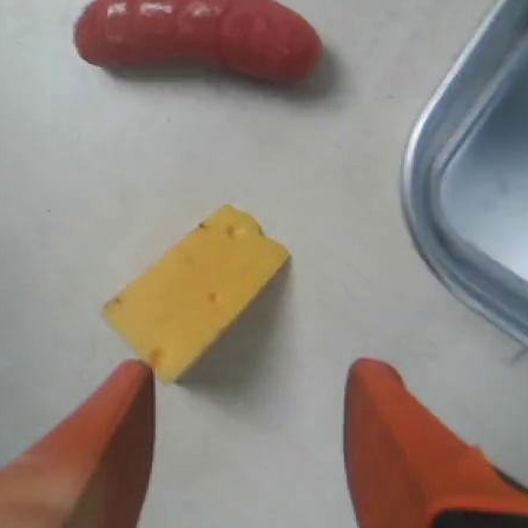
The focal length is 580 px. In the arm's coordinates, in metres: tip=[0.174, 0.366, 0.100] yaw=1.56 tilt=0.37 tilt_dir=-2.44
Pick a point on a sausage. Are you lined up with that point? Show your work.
Sausage: at (200, 37)
Going straight down, the gripper lands at: (319, 308)
Offset right in the image ≈ -0.043 m
Offset up in the image ≈ 0.100 m
Image right, in the arm's axes = (cos(yaw), sin(yaw)) = (cos(1.56), sin(1.56)) = (0.011, 1.000)
Image up, in the arm's axes = (-sin(yaw), cos(yaw)) = (-1.000, 0.011)
Move = offset right × image right + offset up × image up = -0.043 × (0.011, 1.000) + 0.100 × (-1.000, 0.011) = (-0.100, -0.042) m
Target = tip + move = (0.174, 0.366) + (-0.100, -0.042) = (0.074, 0.324) m
Distance to move = √((-0.100)² + (-0.042)²) = 0.108 m
Lined up (within 0.02 m)? 0.108 ≥ 0.02, so no
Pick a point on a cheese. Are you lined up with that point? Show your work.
Cheese: at (197, 291)
Going straight down, the gripper lands at: (319, 308)
Offset right in the image ≈ -0.040 m
Offset up in the image ≈ 0.009 m
Image right, in the arm's axes = (cos(yaw), sin(yaw)) = (cos(1.56), sin(1.56)) = (0.011, 1.000)
Image up, in the arm's axes = (-sin(yaw), cos(yaw)) = (-1.000, 0.011)
Move = offset right × image right + offset up × image up = -0.040 × (0.011, 1.000) + 0.009 × (-1.000, 0.011) = (-0.009, -0.040) m
Target = tip + move = (0.174, 0.366) + (-0.009, -0.040) = (0.165, 0.326) m
Distance to move = √((-0.009)² + (-0.040)²) = 0.041 m
Lined up (within 0.02 m)? 0.041 ≥ 0.02, so no
